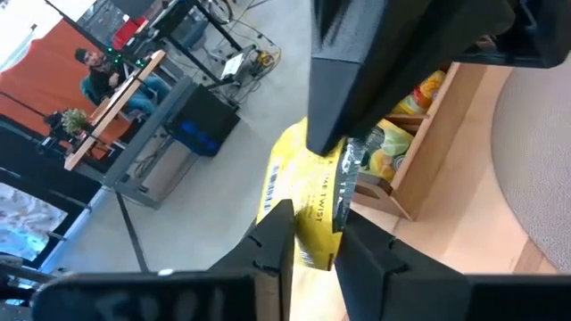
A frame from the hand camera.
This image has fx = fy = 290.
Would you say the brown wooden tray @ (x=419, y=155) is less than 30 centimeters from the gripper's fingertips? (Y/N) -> Y
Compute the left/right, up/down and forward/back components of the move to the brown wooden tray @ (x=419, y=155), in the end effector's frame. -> Move 10.3 centimeters right, 2.4 centimeters down and 14.1 centimeters forward.
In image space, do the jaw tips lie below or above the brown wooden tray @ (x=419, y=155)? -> The jaw tips appear below the brown wooden tray @ (x=419, y=155) in the picture.
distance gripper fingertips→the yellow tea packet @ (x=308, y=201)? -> 0.9 centimeters away.
